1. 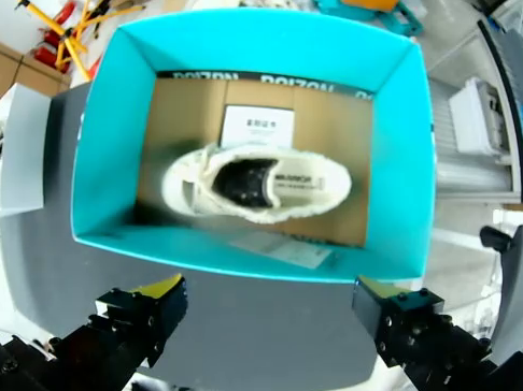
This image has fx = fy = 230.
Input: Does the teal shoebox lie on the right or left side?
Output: left
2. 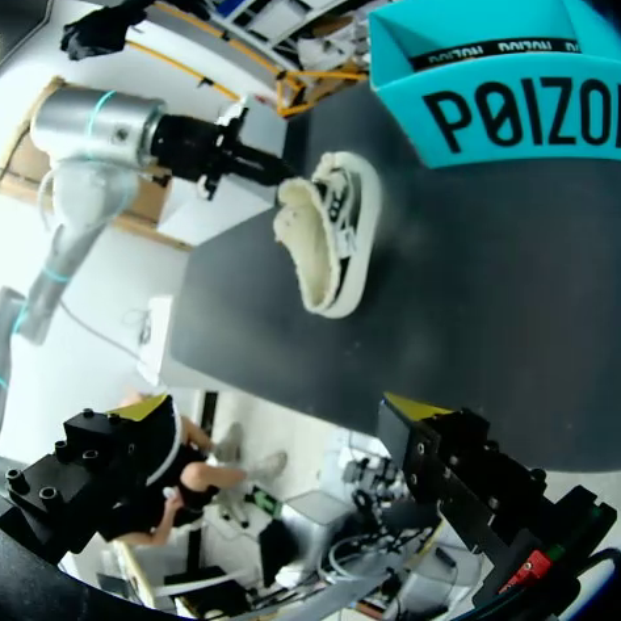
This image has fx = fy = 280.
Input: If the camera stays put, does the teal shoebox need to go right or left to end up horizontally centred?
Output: left
